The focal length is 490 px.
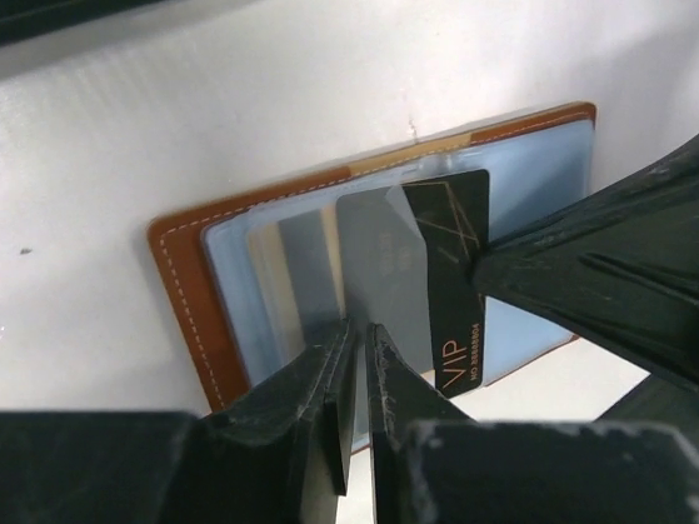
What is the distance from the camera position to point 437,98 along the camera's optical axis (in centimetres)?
15.0

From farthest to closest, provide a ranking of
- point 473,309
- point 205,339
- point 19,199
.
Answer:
point 473,309 → point 205,339 → point 19,199

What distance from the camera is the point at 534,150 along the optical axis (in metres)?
0.17

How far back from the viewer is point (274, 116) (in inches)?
5.17

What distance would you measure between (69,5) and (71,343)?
83mm

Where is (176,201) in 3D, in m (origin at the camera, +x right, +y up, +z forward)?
(-0.044, 0.015, 0.128)

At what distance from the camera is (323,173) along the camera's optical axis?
0.14m

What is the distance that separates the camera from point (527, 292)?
15.7 cm

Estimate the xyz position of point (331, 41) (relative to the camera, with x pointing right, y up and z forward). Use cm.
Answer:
(-0.5, 5.8, 13.1)

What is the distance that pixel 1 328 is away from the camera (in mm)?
120

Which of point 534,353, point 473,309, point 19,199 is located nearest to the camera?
point 19,199

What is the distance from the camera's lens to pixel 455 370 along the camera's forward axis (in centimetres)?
18.4

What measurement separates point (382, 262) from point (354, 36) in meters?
0.07

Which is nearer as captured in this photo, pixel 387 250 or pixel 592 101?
pixel 387 250

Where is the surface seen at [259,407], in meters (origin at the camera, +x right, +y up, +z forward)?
(-0.015, -0.024, 0.081)

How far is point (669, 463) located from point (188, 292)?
122mm

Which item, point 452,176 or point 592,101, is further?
point 592,101

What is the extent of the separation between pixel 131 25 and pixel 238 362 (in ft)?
0.30

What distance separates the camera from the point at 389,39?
138 mm

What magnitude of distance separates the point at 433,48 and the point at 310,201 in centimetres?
5.9

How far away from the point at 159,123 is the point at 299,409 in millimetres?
79

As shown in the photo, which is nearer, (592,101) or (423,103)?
(423,103)

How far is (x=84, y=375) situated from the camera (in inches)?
5.20
